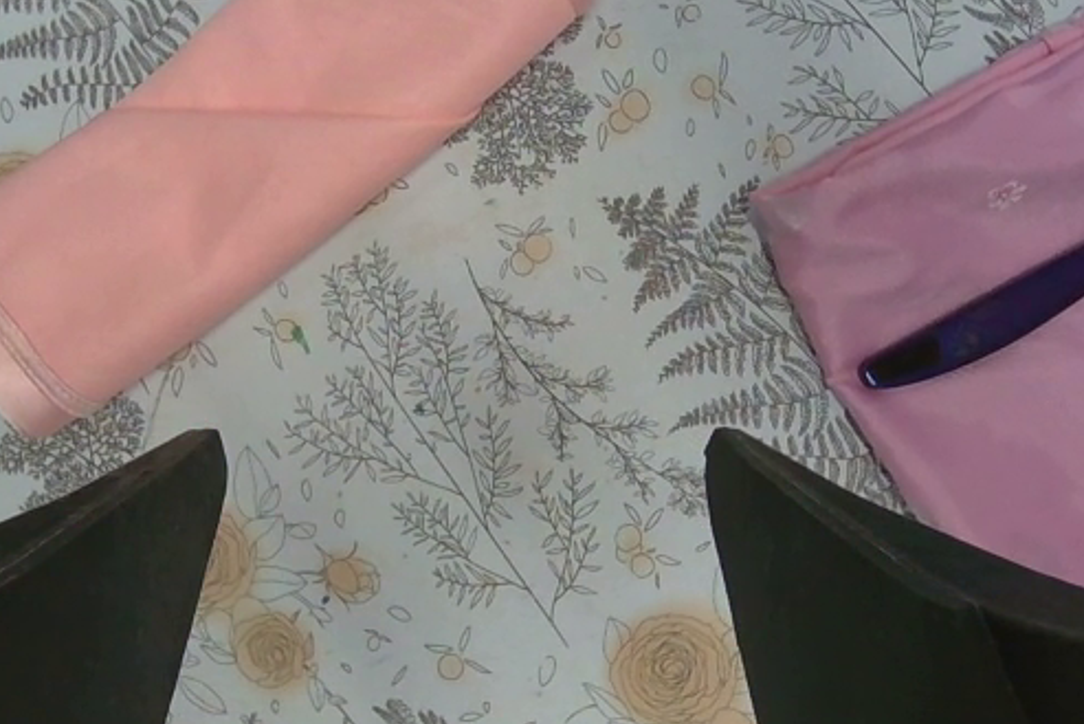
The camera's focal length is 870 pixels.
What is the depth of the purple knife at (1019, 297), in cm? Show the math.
Actual size ≈ 1.8 cm
Edges: (1011, 280), (1035, 329)
Size in the image = sqrt((1035 - 1011)^2 + (329 - 280)^2) = 55 px
Depth = focal length * actual size / size in the image = 870 * 1.8 / 55 = 28.5 cm
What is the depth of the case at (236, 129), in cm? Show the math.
Actual size ≈ 8.4 cm
Edges: (175, 56), (325, 237)
Size in the image = sqrt((325 - 175)^2 + (237 - 56)^2) = 235 px
Depth = focal length * actual size / size in the image = 870 * 8.4 / 235 = 31.1 cm
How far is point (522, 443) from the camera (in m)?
0.30
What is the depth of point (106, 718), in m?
0.10
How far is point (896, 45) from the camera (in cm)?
29.3
